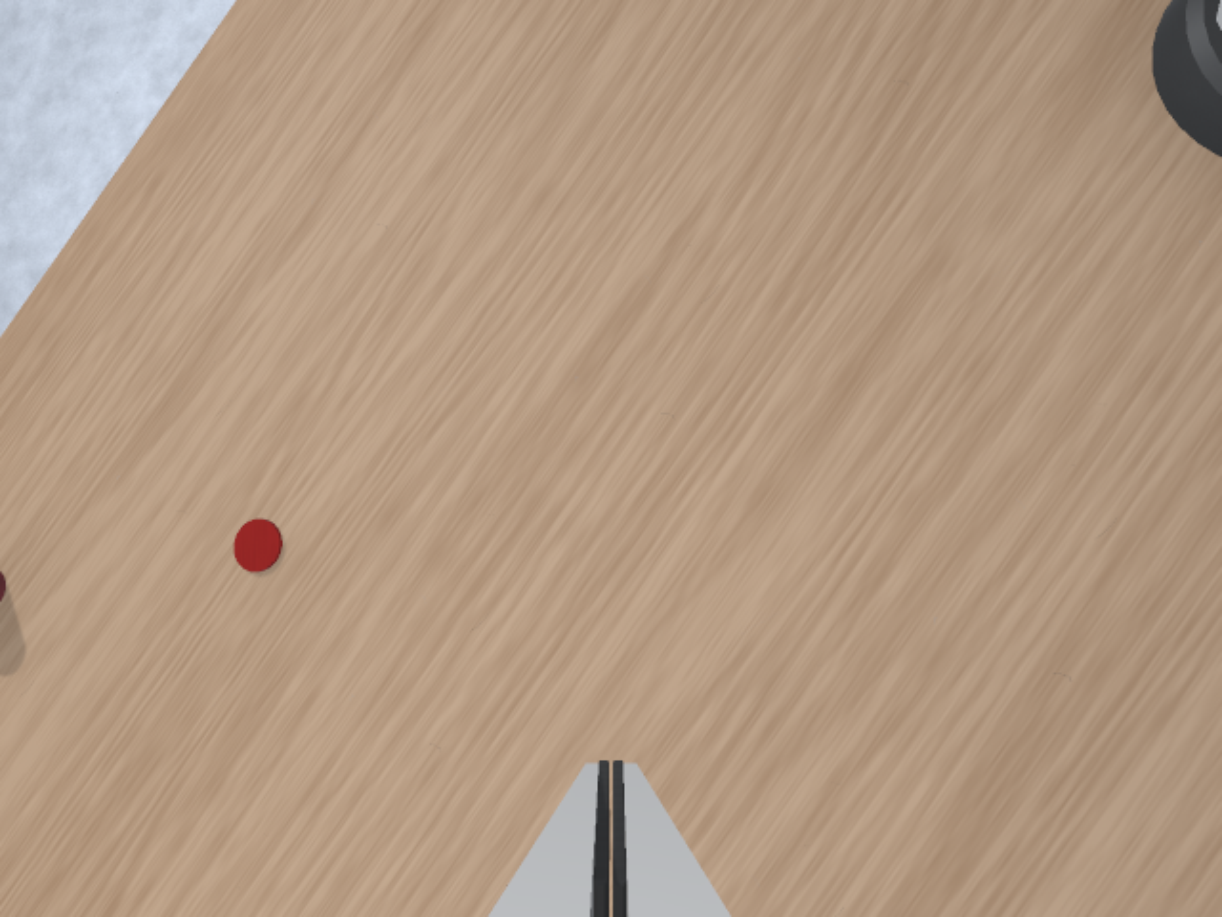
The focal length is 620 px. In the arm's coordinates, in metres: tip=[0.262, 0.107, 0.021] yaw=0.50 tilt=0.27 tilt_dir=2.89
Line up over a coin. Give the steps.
Coin: pixel (258, 545)
Spot straight below the gripper: (667, 690)
Gap right in the picture ≈ -0.170 m
Gap up in the picture ≈ 0.050 m
Picture right, in the arm's axes = (cos(yaw), sin(yaw)) = (cos(0.50), sin(0.50)) = (0.878, 0.479)
Picture up, in the arm's axes = (-sin(yaw), cos(yaw)) = (-0.479, 0.878)
Move = gap right × picture right + gap up × picture up = -0.170 × (0.878, 0.479) + 0.050 × (-0.479, 0.878) = (-0.173, -0.038) m
Target = tip + move = (0.262, 0.107) + (-0.173, -0.038) = (0.089, 0.069) m
Distance to move = √((-0.173)² + (-0.038)²) = 0.177 m
Already lined up (within 0.02 m)? 0.177 ≥ 0.02, so no
